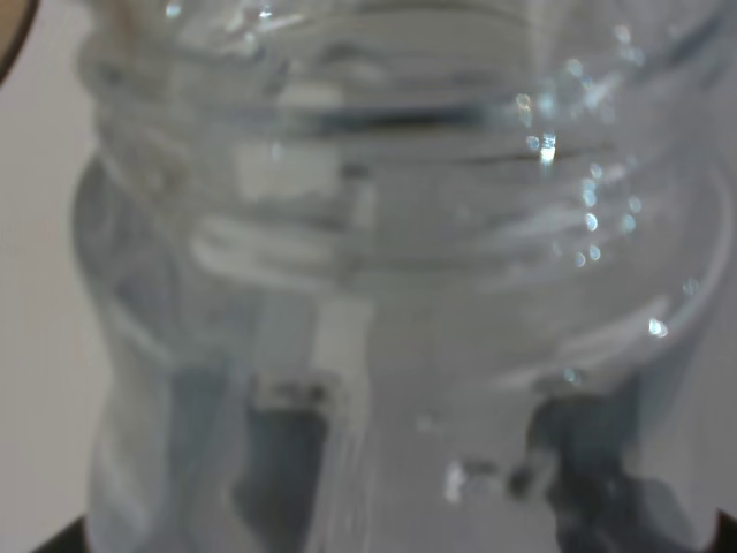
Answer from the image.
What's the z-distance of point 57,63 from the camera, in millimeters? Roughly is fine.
About 344 mm.
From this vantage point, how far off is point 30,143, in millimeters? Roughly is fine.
336 mm.
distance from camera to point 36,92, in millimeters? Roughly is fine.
It's 339 mm away.
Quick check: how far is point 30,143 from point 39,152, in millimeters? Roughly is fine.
They're about 6 mm apart.
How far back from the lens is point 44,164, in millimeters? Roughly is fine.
Close to 337 mm.
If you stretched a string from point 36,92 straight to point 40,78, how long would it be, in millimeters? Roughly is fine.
My estimate is 8 mm.
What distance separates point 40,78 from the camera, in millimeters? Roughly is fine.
Around 341 mm.
